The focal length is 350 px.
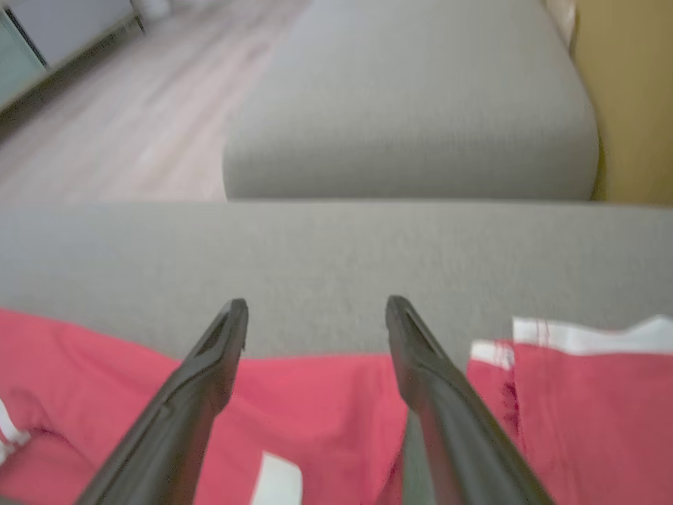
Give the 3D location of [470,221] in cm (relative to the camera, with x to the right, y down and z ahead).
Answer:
(12.2, -2.8, 33.0)

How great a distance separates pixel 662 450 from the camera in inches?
5.79

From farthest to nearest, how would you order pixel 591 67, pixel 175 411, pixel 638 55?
1. pixel 591 67
2. pixel 638 55
3. pixel 175 411

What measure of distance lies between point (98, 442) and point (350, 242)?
24.2 centimetres

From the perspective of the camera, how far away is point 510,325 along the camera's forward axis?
0.24 m

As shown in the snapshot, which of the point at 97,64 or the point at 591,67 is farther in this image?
the point at 97,64

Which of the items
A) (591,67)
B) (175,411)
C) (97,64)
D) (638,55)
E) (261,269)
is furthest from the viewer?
(97,64)

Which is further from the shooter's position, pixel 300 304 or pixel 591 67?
pixel 591 67

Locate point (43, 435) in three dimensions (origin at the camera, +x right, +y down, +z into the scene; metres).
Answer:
(-0.206, 0.128, 0.214)

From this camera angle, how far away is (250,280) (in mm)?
301

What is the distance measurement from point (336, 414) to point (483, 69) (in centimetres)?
54.6

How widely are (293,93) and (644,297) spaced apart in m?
0.53

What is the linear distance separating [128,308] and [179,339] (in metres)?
0.07

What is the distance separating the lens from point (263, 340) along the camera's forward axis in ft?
0.84

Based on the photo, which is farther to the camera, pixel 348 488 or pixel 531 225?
pixel 531 225

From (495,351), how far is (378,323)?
0.08 meters

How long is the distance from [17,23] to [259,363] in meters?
2.53

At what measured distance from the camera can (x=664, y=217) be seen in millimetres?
318

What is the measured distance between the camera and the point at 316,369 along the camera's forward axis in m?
0.21

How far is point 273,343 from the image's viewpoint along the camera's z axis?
252 mm

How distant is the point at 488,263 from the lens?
28.5cm

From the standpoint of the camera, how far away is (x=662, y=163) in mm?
402

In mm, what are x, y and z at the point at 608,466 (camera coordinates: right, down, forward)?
(121, 95, 150)
